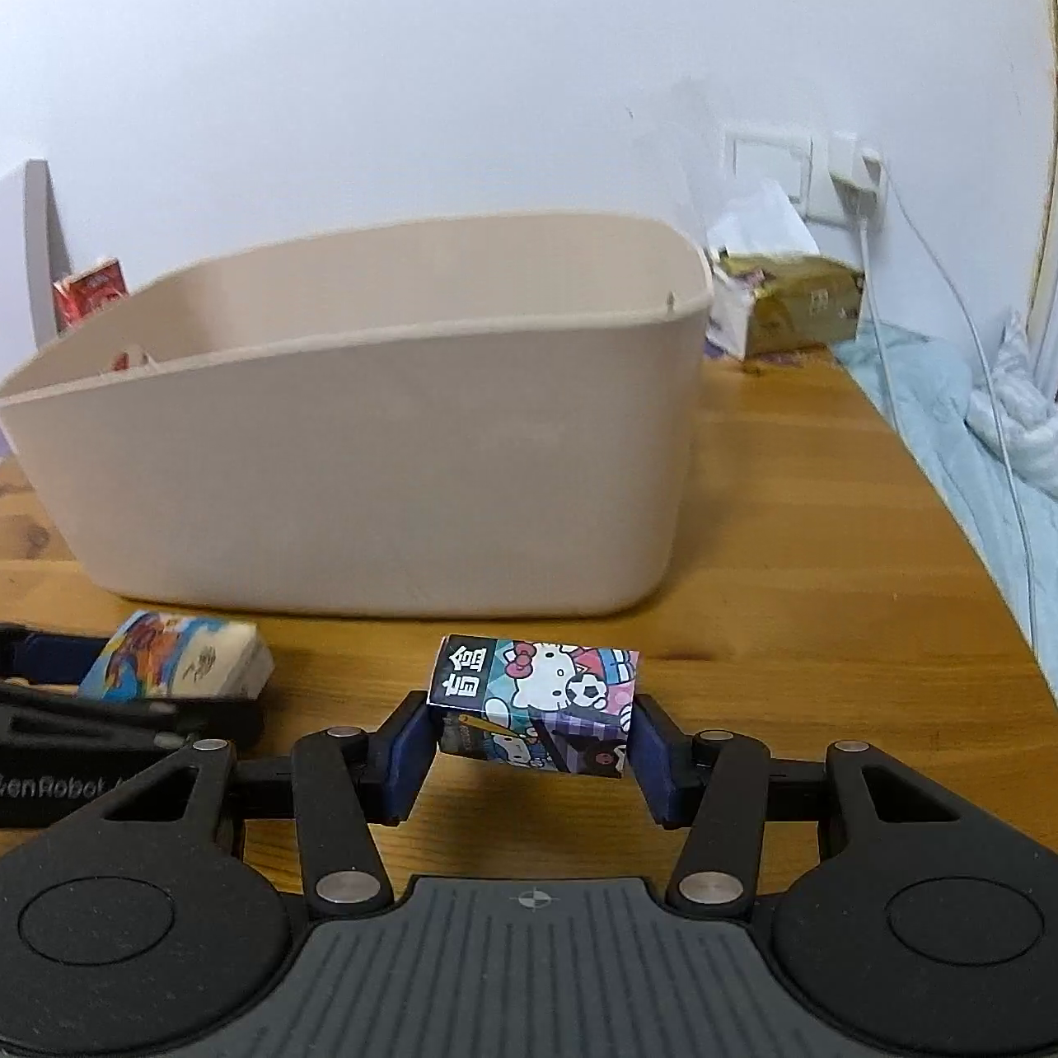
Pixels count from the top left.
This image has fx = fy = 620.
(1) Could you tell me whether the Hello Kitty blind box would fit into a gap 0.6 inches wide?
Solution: no
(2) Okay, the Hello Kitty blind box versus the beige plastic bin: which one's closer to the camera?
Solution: Hello Kitty blind box
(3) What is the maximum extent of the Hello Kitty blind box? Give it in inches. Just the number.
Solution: 1.8
